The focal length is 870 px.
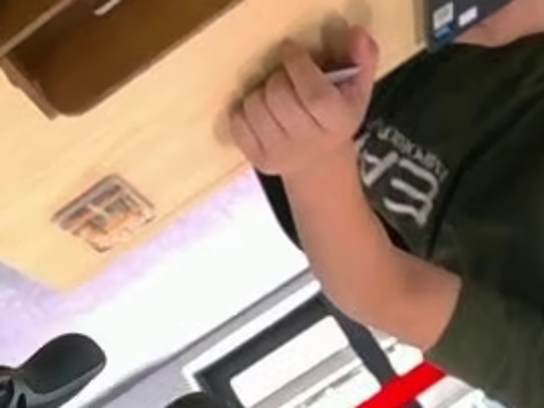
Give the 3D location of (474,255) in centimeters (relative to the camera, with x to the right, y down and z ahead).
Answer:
(22.8, 6.0, 102.4)

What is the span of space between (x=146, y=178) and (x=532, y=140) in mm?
531

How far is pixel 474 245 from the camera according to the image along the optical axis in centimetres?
102.3

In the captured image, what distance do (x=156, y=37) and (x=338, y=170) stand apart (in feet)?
1.38

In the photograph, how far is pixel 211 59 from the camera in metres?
0.58

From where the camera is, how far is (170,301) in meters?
3.09

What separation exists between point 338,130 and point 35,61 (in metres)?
0.35

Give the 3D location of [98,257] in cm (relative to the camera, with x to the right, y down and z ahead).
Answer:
(-14.4, 4.4, 70.8)

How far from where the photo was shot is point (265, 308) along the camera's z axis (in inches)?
143.02

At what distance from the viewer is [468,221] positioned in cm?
102.8

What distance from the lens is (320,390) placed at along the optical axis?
3862mm

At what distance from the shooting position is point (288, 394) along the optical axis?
3852mm

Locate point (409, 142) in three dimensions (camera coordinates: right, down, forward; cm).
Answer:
(15.9, -7.2, 105.1)

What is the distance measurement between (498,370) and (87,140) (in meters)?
0.54

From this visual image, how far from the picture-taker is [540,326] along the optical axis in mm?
934

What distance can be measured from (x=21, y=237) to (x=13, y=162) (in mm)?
94

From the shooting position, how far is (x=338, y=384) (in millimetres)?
3878
